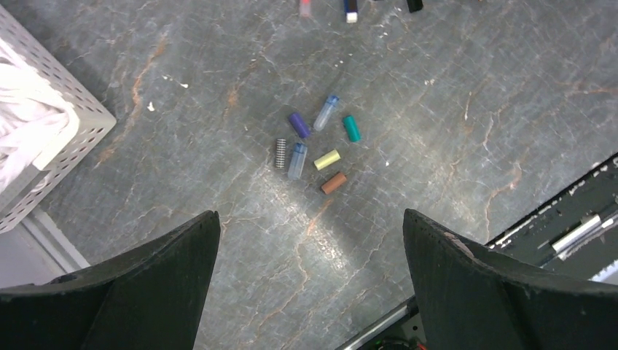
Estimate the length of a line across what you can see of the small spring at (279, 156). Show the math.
Actual size ≈ 3.4 cm
Opposite edges: (279, 168), (281, 139)
Size in pixels = √((281 − 279)² + (168 − 139)²) = 29 px
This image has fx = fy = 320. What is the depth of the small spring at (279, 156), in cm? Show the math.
Depth = focal length × actual size / size in pixels = 320 × 3.4 / 29 = 37.5 cm
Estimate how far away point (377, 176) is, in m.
0.386
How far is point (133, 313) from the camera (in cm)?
7.7
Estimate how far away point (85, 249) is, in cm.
38.5
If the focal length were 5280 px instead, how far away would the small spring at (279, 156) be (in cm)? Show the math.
Depth = focal length × actual size / size in pixels = 5280 × 3.4 / 29 = 619.0 cm
